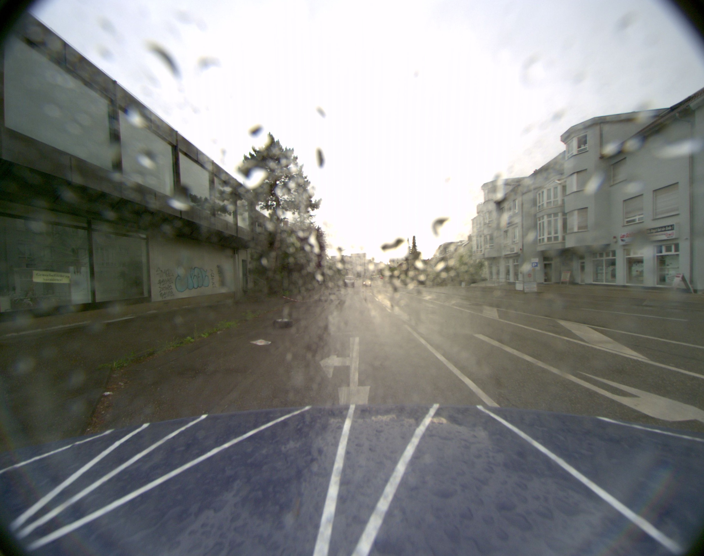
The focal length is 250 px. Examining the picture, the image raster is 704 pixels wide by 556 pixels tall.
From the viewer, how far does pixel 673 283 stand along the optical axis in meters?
13.1

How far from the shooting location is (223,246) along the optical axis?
15497 millimetres

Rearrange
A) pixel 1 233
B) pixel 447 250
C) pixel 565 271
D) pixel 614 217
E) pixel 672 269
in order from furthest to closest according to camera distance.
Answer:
pixel 447 250 → pixel 565 271 → pixel 614 217 → pixel 672 269 → pixel 1 233

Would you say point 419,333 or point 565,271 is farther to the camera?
point 565,271

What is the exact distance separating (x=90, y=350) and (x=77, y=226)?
4.72m

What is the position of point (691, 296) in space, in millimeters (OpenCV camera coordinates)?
(16867, 778, 12323)

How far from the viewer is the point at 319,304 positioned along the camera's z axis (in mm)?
15670

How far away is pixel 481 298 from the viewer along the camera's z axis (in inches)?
658

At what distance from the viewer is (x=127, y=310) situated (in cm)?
901

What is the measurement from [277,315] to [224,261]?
22.8 ft

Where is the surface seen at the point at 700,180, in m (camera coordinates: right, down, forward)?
(17.32, -5.01, 12.34)

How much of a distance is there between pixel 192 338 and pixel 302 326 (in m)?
3.33

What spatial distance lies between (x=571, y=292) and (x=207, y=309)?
22987 millimetres

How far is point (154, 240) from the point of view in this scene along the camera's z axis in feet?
33.9

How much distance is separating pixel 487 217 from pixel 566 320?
84.8 feet

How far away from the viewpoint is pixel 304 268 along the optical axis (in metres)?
22.9

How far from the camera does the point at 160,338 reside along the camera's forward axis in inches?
263

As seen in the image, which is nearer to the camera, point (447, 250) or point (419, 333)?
point (419, 333)

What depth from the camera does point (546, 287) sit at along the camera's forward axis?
20876 millimetres

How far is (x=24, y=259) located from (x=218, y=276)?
8655 mm

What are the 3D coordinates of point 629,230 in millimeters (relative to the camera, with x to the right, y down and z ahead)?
(18027, -3304, 16151)

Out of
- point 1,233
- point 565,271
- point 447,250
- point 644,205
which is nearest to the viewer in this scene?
point 1,233

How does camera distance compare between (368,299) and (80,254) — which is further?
(368,299)
